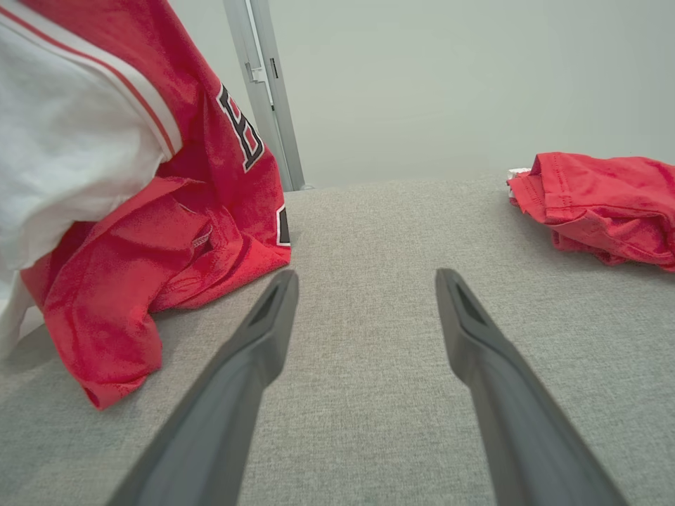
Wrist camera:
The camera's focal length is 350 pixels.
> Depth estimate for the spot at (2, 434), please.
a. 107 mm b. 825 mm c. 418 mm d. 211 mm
d.
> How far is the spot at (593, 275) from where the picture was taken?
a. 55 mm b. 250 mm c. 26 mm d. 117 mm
b.
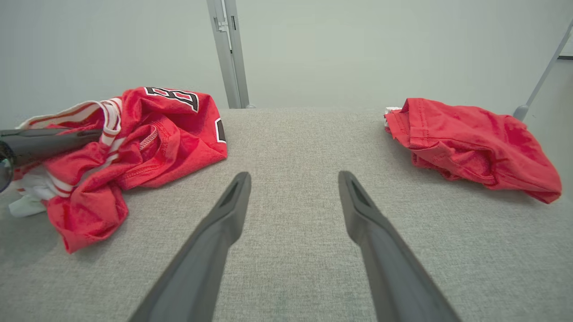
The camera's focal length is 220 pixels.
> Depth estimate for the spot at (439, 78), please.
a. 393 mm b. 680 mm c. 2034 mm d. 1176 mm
b.
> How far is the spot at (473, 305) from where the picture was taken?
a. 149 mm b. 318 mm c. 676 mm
a.
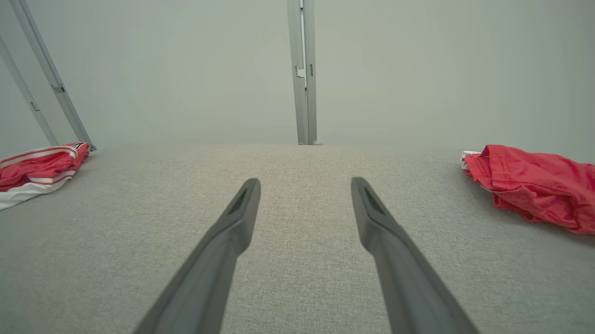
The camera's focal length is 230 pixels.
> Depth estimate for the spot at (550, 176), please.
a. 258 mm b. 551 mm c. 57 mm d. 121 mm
a.
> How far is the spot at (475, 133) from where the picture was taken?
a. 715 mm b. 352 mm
a.
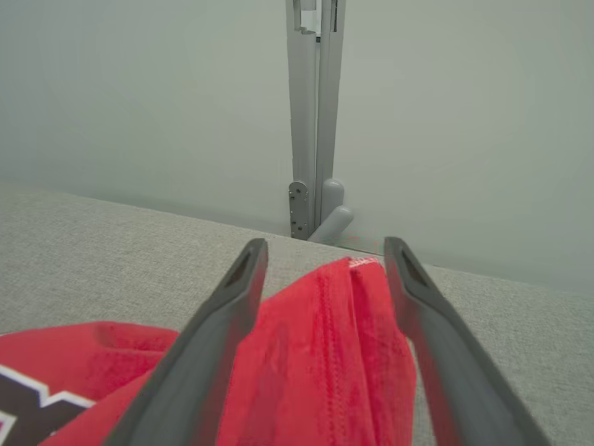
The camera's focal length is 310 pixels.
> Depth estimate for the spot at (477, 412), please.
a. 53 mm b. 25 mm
a.
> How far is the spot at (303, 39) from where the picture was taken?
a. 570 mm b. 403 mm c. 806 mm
b.
